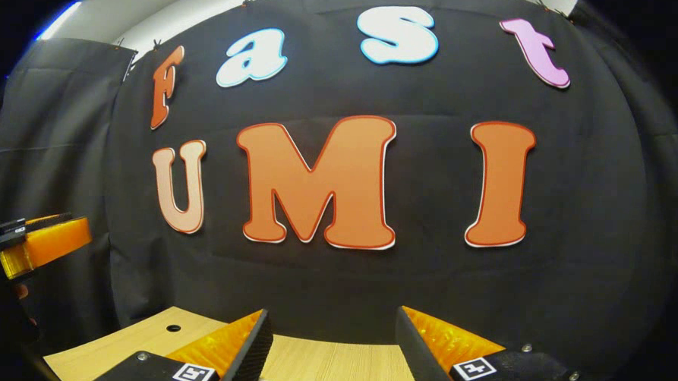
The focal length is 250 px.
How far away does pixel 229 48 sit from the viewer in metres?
0.630

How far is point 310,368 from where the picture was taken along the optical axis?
0.491 meters

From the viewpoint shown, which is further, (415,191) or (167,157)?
(167,157)

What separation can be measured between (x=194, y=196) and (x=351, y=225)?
0.495 m

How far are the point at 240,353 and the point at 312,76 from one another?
0.624 m

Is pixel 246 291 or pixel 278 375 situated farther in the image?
pixel 246 291

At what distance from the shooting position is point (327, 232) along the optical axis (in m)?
0.561

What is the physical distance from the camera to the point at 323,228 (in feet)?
1.864

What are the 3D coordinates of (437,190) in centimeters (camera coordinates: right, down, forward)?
(20.7, -0.7, 49.9)

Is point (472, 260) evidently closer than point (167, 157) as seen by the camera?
Yes

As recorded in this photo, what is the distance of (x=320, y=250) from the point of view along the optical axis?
1.883ft

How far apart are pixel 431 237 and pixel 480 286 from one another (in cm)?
19.8

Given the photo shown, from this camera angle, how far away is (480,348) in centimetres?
7.5

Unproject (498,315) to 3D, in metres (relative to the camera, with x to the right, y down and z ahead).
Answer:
(0.429, 0.343, 0.474)

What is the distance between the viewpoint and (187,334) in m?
0.602

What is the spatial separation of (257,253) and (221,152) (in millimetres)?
338

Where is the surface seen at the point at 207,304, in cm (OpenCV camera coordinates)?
(-45.8, 43.9, 69.6)

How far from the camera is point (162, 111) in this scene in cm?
70.9

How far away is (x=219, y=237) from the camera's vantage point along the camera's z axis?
664 mm

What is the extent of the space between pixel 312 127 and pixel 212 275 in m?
0.584

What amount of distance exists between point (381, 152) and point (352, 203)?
0.449ft
